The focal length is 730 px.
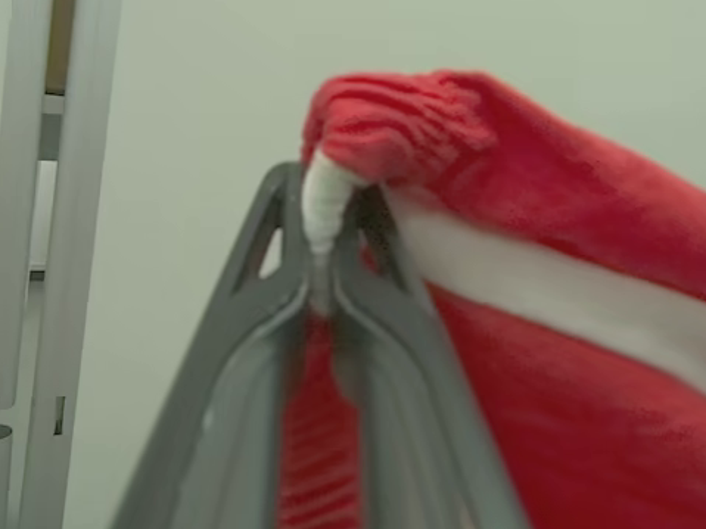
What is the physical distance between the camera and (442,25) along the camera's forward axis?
79.3cm

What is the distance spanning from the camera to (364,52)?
0.738 metres

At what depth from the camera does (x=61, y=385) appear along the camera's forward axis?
0.640 m

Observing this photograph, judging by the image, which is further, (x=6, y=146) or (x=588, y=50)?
(x=588, y=50)

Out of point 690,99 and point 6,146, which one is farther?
point 690,99

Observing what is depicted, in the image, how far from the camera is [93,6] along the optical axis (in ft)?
1.887

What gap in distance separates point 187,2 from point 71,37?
0.111m

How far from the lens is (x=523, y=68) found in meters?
0.879

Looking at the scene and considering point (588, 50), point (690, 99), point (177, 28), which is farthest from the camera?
point (690, 99)

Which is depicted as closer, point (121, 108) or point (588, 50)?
point (121, 108)

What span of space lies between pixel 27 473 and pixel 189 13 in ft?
1.425

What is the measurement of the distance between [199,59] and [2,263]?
24.8 centimetres

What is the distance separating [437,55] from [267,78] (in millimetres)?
210

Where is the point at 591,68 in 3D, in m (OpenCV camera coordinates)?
(0.317, -0.261, 0.953)

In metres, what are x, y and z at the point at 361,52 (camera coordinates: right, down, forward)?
(0.010, -0.223, 0.736)

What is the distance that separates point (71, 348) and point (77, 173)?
156 mm

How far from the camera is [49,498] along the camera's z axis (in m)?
0.659

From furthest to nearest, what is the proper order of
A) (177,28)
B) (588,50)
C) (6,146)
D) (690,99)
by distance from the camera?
(690,99) > (588,50) > (177,28) > (6,146)

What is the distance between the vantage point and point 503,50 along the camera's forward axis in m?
0.855

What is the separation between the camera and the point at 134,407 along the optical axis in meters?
0.684

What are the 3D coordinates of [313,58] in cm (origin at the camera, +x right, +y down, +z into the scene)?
(-3.9, -20.9, 70.8)

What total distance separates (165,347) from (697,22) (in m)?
0.901

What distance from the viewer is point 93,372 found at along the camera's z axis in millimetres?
653
